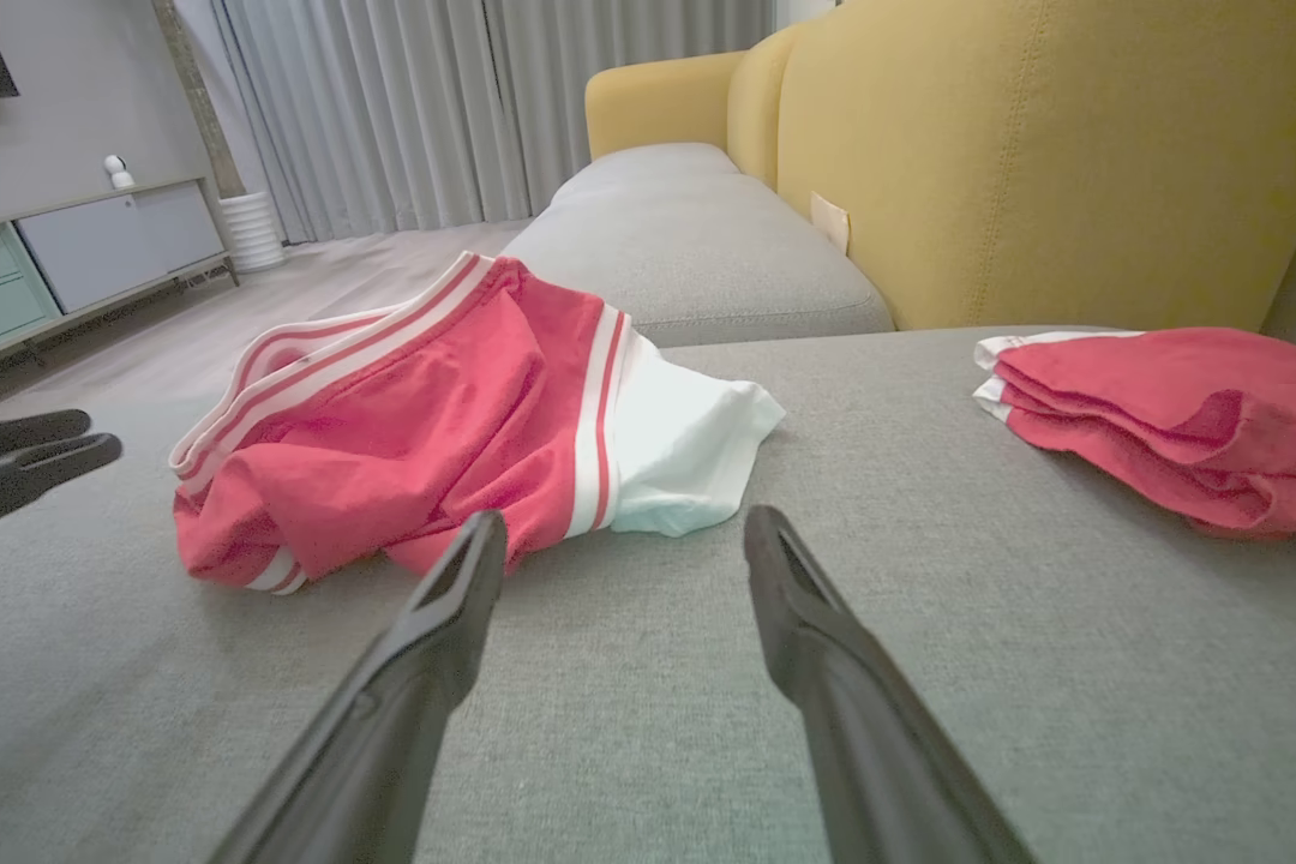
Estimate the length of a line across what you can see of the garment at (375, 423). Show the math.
True size ≈ 23.7 cm
Edges: (174, 449), (715, 380)
Apparent size = √((715 − 174)² + (449 − 380)²) = 545 px
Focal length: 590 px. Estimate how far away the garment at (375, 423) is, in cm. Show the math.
Depth = focal length × true size ÷ apparent size = 590 × 23.7 ÷ 545 = 25.7 cm
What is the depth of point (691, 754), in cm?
17.4
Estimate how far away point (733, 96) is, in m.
2.16
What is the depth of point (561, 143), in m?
3.47
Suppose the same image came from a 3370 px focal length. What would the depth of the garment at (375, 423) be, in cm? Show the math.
Depth = focal length × true size ÷ apparent size = 3370 × 23.7 ÷ 545 = 146.5 cm
